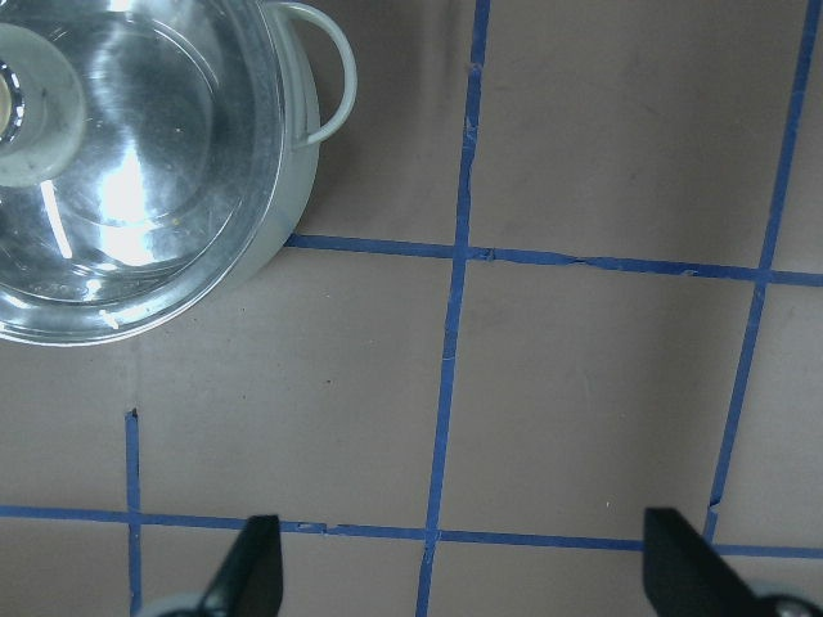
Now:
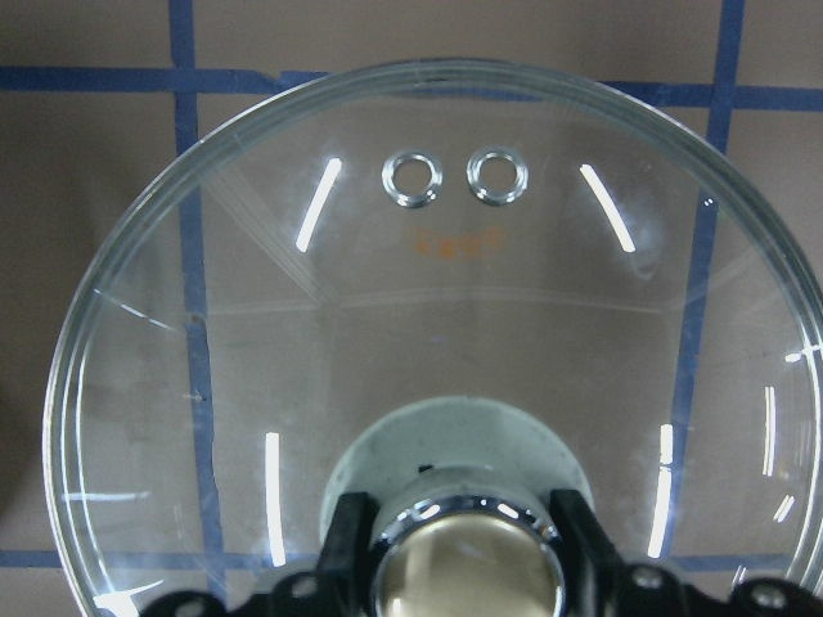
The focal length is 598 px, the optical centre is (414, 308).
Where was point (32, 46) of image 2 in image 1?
out of view
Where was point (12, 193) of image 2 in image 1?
out of view
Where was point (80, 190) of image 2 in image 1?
out of view
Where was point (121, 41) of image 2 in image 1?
out of view
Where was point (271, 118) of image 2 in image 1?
out of view
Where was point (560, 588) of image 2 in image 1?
moved
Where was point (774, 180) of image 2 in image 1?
out of view
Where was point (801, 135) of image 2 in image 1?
out of view
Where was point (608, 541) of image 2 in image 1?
on the gripper
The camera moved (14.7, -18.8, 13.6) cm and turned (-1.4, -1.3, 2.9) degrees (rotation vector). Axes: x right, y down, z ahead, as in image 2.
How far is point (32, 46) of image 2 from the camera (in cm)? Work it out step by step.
Match in image 1: out of view, so can't triangulate
Depth by eye ≈ 25.2 cm
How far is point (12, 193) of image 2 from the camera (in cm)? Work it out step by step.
Match in image 1: out of view, so can't triangulate
Depth by eye ≈ 26.6 cm
